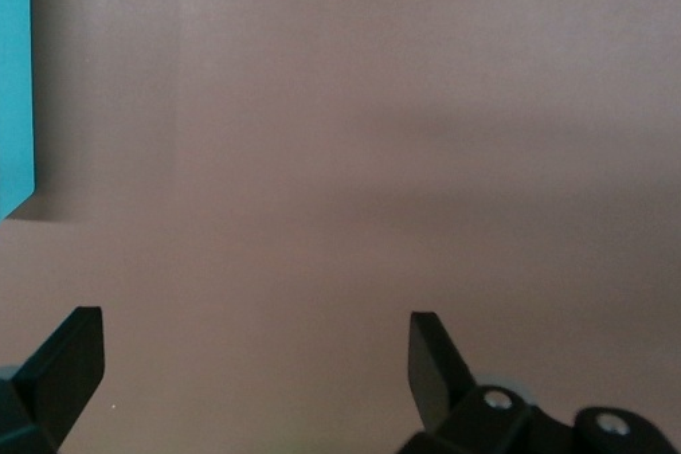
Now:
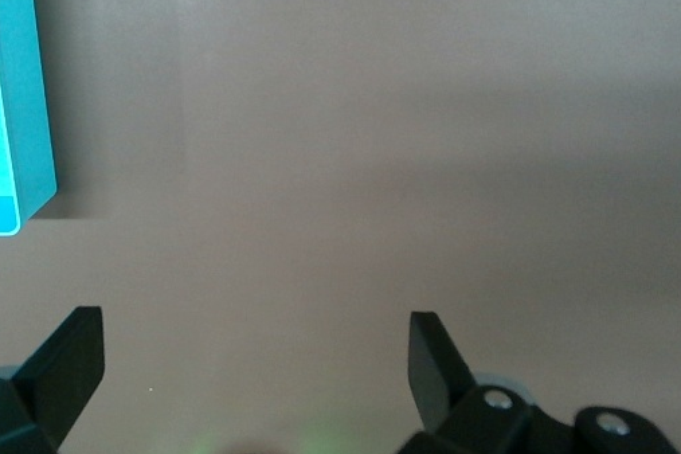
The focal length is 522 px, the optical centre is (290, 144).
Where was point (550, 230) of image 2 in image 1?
[535, 269]
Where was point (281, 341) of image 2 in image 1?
[255, 364]
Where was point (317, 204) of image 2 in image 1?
[306, 226]
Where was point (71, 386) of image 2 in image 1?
on the gripper
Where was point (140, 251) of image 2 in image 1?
[117, 261]
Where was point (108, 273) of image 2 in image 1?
[80, 281]
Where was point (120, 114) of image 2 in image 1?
[110, 117]
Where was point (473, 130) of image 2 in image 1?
[468, 164]
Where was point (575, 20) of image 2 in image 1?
[576, 64]
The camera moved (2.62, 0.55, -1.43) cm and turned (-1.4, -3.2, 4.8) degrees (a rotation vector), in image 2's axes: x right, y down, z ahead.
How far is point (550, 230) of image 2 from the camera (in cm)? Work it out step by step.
In image 1: (535, 269)
Lens distortion: small
Without the rotation = (535, 269) rotated by (1.4, 3.2, -4.8) degrees = (580, 236)
Shift in x = 580 - 550 = 30 px
Pixels from centre = 580 - 290 = 290 px
Depth = (focal length × move right - pixels from centre × move ahead) / shift = (522 × 2.62 - 290 × (-1.43)) / 30 = (1367.64 - (-414.7)) / 30 = 1782.34 / 30 = 59.4 cm
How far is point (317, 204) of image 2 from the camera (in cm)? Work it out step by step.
In image 1: (306, 226)
Lens distortion: small
Without the rotation = (306, 226) rotated by (1.4, 3.2, -4.8) degrees = (341, 210)
Shift in x = 341 - 317 = 24 px
Pixels from centre = 341 - 290 = 51 px
Depth = (focal length × move right - pixels from centre × move ahead) / shift = (522 × 2.62 - 51 × (-1.43)) / 24 = (1367.64 - (-72.93)) / 24 = 1440.57 / 24 = 60.0 cm
